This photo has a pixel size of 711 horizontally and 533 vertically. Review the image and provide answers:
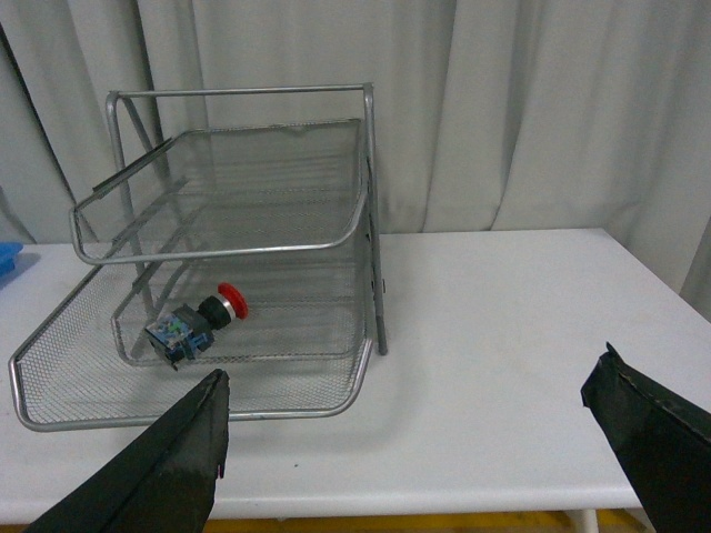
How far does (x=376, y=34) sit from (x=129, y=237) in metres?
0.401

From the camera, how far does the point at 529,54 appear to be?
597mm

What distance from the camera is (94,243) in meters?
0.395

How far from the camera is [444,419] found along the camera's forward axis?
41.9 centimetres

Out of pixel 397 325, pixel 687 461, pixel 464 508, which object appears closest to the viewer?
pixel 687 461

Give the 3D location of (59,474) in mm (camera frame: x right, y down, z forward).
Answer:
(-258, 177, 382)

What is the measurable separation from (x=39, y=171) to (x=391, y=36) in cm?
56.9

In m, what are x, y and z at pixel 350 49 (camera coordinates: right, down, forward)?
(-0.007, -0.298, 0.588)

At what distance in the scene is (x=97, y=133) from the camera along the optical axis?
64.5cm

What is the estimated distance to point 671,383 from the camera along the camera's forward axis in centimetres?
44.9

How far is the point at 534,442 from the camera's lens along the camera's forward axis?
393mm

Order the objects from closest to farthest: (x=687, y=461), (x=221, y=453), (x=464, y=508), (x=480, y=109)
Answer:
(x=687, y=461), (x=221, y=453), (x=464, y=508), (x=480, y=109)

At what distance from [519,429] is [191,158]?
563 millimetres

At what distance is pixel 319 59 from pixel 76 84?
33.9cm

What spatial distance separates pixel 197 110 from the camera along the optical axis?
625 millimetres

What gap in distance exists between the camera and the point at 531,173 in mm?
685

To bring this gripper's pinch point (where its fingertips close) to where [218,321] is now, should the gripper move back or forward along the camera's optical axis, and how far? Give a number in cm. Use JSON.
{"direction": "forward", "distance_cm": 27.8}

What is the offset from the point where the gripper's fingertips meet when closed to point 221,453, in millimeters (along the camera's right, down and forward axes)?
(-37, 17, -6)

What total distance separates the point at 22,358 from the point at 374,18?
534 mm

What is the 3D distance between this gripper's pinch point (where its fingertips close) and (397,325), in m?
0.447

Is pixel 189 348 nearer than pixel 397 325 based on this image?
Yes

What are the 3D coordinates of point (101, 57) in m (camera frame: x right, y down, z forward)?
(-0.336, -0.284, 0.579)

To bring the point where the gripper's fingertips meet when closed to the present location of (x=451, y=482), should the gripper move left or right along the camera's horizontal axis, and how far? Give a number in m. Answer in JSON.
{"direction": "right", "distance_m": 0.071}

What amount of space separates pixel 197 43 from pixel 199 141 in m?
0.131

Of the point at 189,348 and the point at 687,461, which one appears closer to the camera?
the point at 687,461

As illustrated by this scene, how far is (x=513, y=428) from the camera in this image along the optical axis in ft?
1.338
